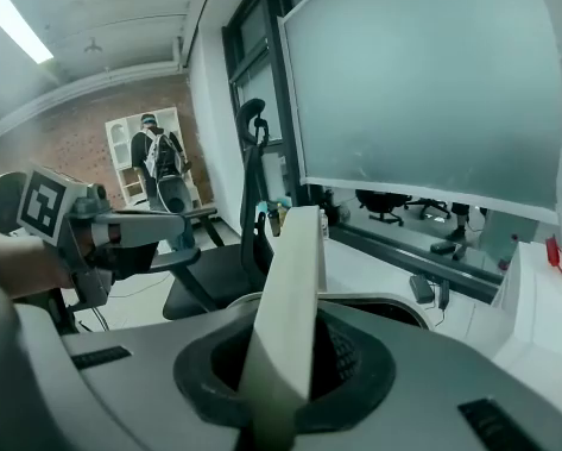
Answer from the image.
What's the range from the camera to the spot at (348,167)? About 0.991 m.
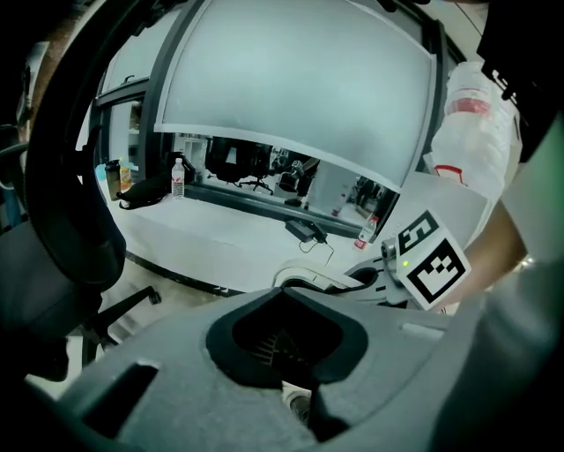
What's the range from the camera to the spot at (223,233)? About 0.519 m.
